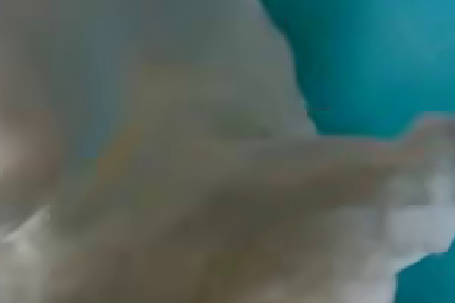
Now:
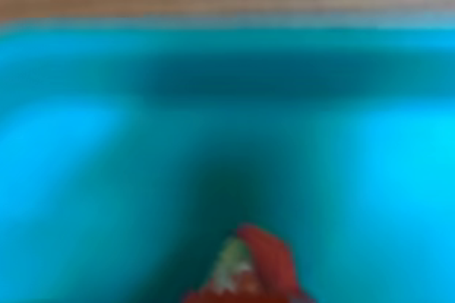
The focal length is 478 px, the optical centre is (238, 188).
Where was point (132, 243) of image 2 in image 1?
out of view
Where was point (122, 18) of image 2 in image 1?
out of view
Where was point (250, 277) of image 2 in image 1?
moved
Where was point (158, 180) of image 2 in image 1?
out of view
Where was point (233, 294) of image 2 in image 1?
moved
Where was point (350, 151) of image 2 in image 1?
out of view
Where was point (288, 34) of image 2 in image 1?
out of view
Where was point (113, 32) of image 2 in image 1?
out of view
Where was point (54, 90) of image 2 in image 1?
out of view
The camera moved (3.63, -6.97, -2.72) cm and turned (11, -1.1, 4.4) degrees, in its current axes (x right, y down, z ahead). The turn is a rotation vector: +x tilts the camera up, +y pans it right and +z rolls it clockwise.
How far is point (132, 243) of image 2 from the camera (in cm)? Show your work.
Match in image 1: out of view, so can't triangulate
Depth by eye ≈ 11.5 cm
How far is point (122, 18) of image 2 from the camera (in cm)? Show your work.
Match in image 1: out of view, so can't triangulate
Depth by eye ≈ 11.6 cm
